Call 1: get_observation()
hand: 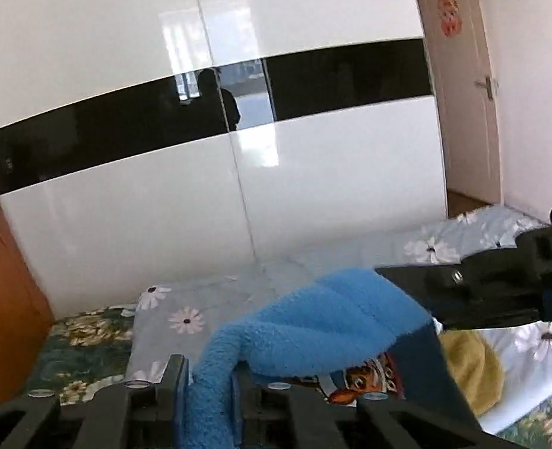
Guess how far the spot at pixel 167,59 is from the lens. 5.7 ft.
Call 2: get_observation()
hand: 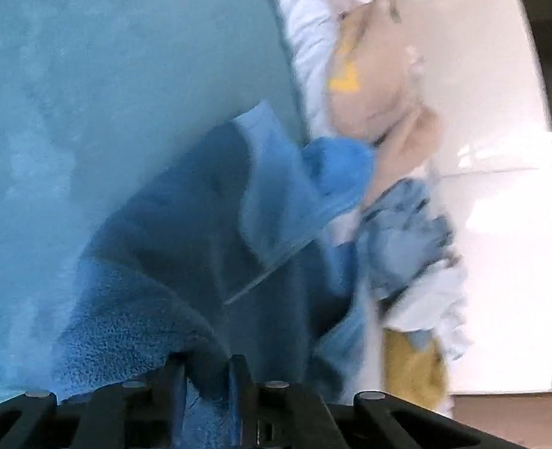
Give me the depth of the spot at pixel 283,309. 1.5 ft.
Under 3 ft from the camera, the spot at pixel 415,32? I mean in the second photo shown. No.
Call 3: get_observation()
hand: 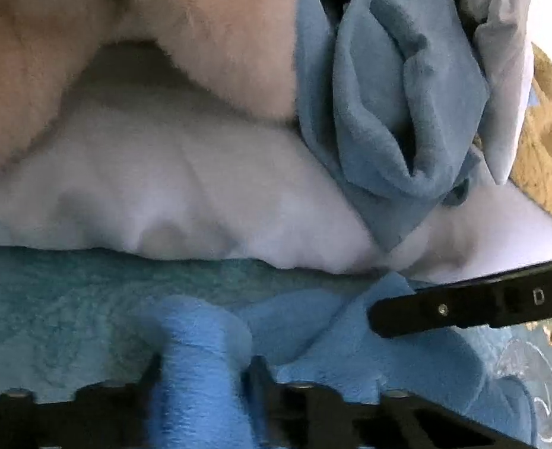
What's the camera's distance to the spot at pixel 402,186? 0.6 ft.
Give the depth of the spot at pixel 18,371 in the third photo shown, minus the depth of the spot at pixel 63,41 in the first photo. -4.8 ft.
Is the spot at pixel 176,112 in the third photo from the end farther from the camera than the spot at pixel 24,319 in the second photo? Yes.
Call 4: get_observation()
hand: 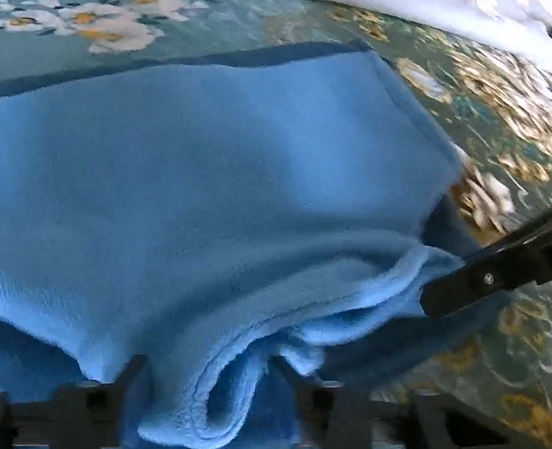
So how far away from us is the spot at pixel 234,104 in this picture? 0.8 ft.
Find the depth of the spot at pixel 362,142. 0.9 ft.
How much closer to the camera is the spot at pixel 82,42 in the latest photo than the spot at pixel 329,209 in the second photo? 0.3 ft.
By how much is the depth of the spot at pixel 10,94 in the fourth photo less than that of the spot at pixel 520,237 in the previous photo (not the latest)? 0.4 ft.
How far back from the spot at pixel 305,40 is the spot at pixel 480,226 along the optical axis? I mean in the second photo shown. 4.0 ft.
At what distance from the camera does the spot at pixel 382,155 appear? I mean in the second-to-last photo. 0.6 ft.
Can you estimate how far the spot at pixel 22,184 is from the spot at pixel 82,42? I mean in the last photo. 0.8 ft.
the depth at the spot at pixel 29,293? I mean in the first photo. 4.9 ft.
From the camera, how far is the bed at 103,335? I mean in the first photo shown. 4.9 ft.
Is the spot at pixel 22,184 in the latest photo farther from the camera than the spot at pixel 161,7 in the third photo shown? Yes.
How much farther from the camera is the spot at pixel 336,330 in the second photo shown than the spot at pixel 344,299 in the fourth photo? 1.1 ft.
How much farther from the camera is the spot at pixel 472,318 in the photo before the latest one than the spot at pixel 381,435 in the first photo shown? 0.3 ft.
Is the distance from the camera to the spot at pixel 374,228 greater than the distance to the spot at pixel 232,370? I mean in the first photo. Yes.
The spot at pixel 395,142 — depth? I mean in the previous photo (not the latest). 0.6 ft.
